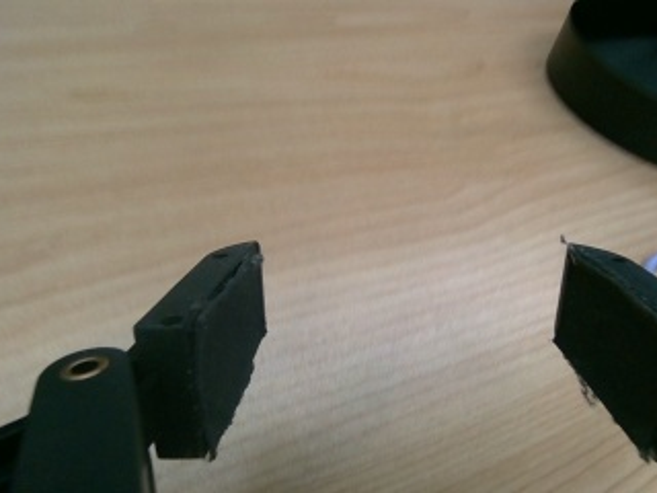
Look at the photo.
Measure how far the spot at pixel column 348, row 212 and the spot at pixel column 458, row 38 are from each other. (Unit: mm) 175 mm.
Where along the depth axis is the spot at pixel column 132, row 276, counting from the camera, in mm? 155 mm.
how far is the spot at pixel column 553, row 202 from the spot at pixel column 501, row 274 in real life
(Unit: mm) 53 mm.
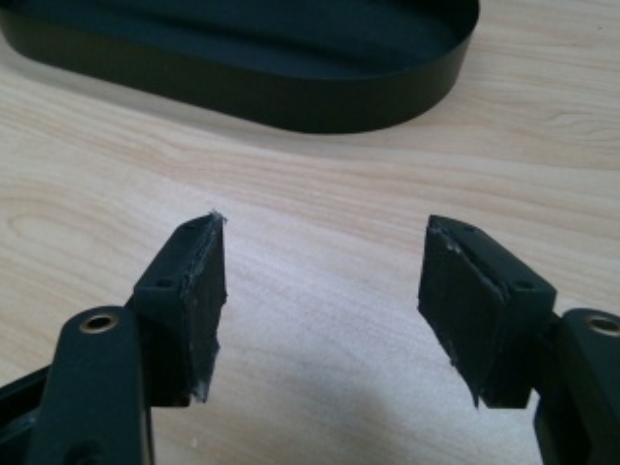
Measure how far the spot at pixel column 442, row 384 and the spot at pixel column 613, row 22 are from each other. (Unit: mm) 264 mm.
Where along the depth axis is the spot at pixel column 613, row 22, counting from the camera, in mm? 266 mm.
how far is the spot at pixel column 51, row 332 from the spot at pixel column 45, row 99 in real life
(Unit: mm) 138 mm.
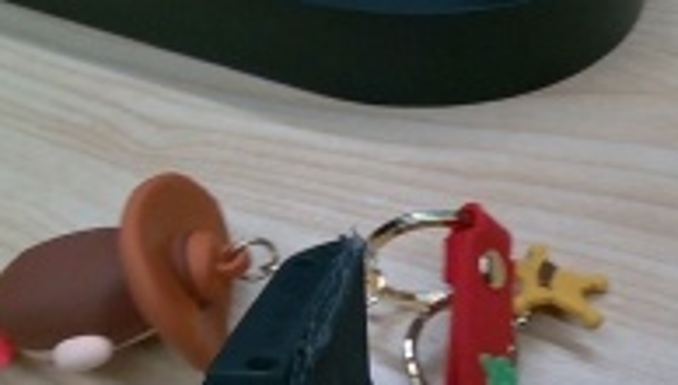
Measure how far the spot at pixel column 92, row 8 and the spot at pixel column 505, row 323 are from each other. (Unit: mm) 172 mm.
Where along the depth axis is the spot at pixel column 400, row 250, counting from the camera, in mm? 182 mm.
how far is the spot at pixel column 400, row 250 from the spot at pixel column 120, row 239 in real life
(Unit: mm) 65 mm.
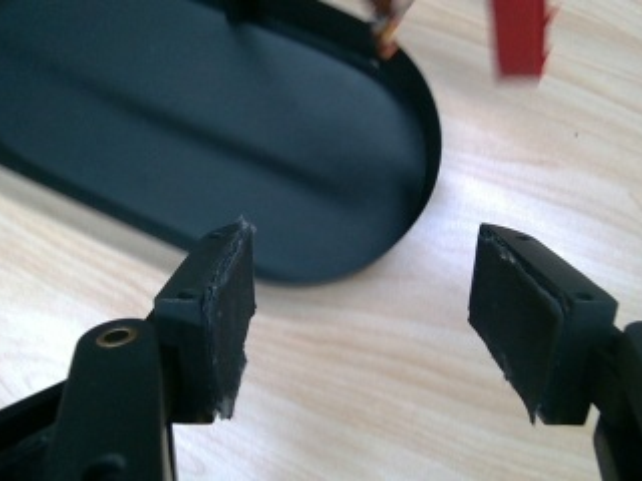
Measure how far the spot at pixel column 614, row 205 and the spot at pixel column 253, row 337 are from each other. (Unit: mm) 217 mm.
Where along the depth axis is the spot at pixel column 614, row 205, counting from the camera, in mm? 246 mm.
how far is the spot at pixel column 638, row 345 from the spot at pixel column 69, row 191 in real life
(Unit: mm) 266 mm.
